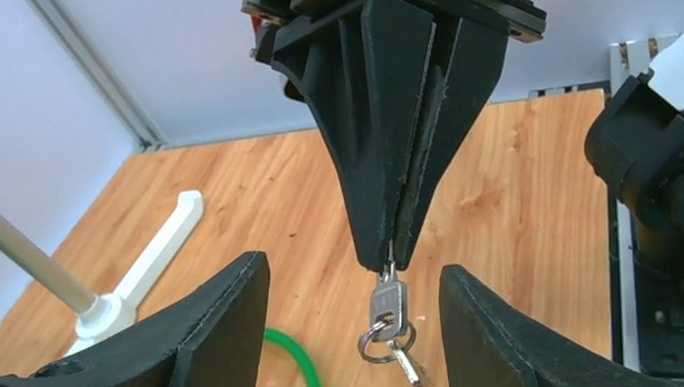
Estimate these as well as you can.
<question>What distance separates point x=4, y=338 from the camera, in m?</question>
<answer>0.684</answer>
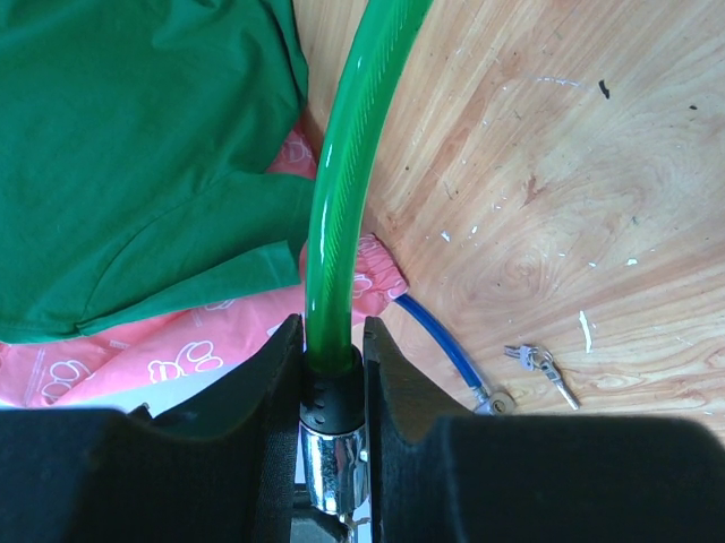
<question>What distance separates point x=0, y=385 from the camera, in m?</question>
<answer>0.430</answer>
